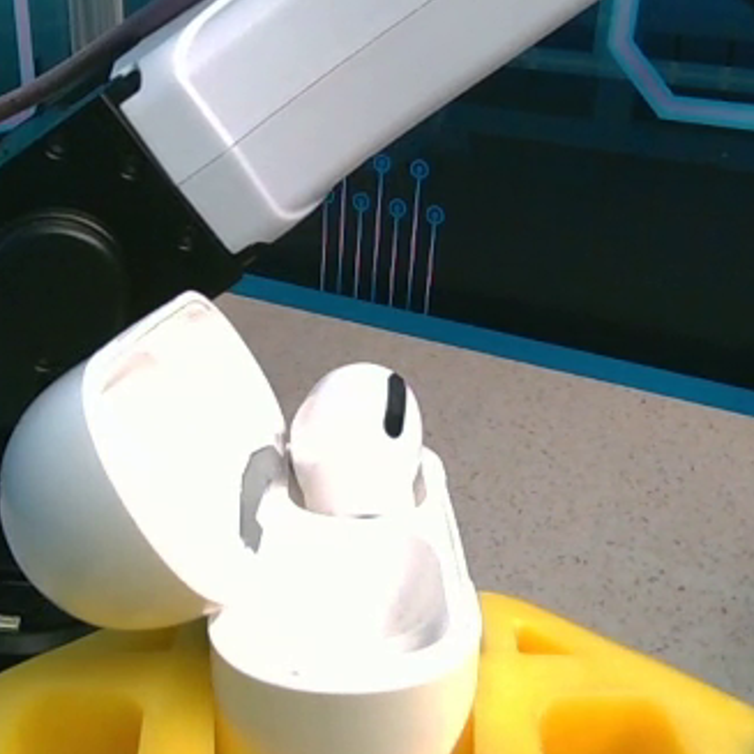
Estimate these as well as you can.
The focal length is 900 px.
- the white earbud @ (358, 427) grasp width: 14 mm.
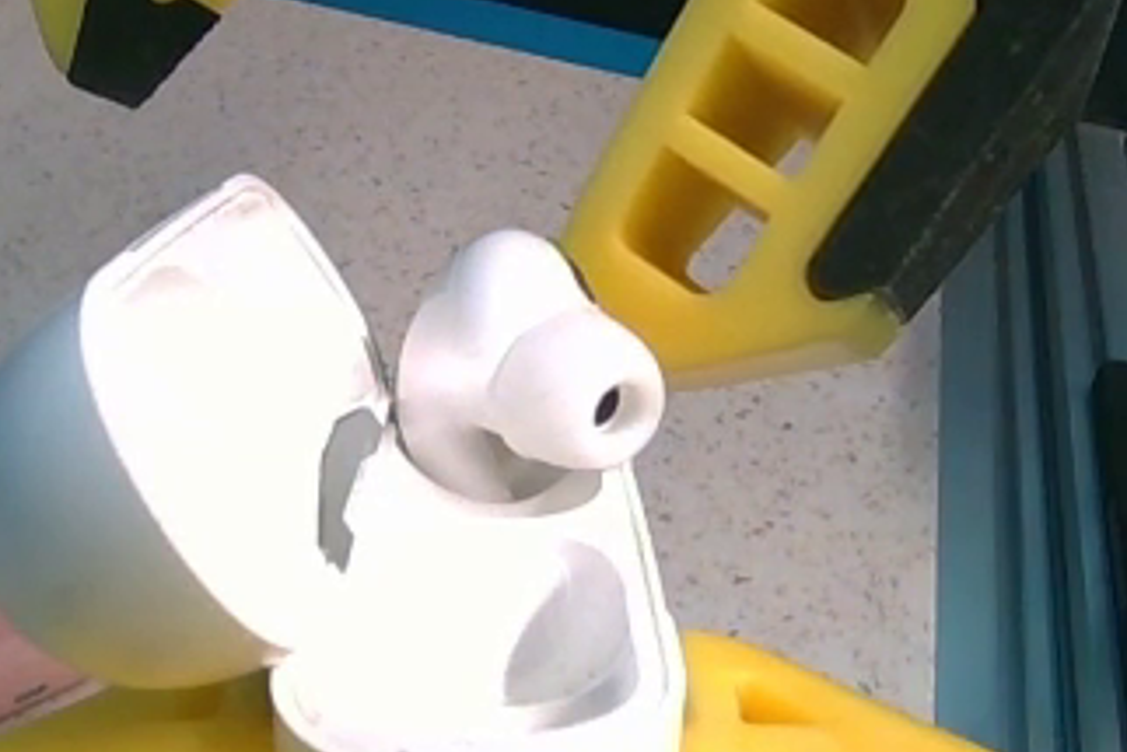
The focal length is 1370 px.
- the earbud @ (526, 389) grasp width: 14 mm.
